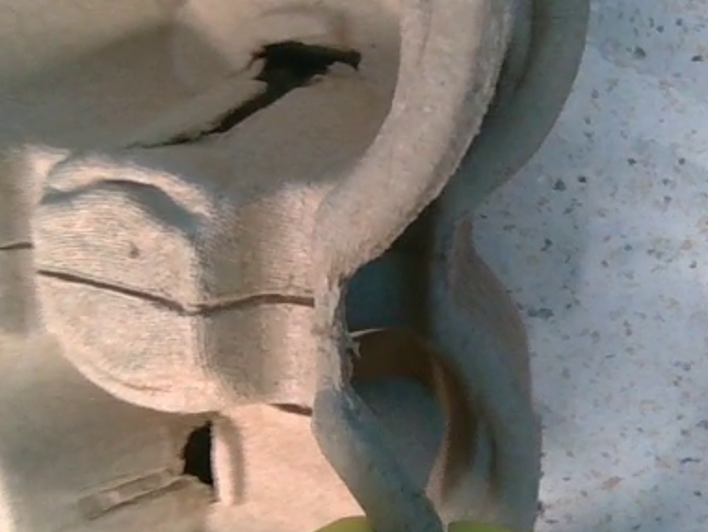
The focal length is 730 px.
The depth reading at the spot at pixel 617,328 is 212 mm.
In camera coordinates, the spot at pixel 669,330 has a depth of 209 mm.
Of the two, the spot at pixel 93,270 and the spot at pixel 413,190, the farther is the spot at pixel 93,270.
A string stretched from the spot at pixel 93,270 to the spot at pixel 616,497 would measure 186 mm.
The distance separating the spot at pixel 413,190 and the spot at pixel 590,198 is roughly 149 mm.
